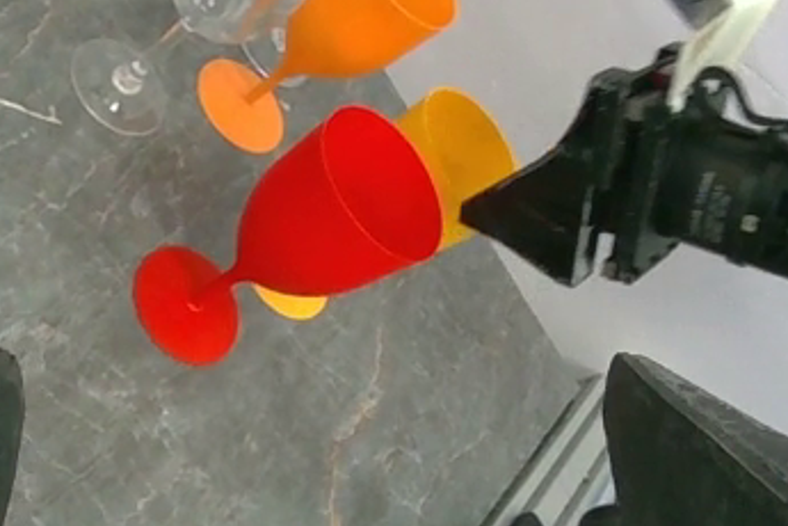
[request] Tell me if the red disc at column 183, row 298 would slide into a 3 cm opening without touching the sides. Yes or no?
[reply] no
